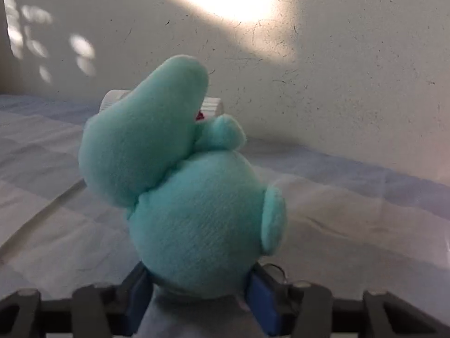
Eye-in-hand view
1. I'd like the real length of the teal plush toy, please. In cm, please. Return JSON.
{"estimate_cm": 8}
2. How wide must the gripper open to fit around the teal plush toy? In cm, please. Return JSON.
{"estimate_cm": 5}
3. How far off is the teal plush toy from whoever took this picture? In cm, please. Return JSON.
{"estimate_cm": 12}
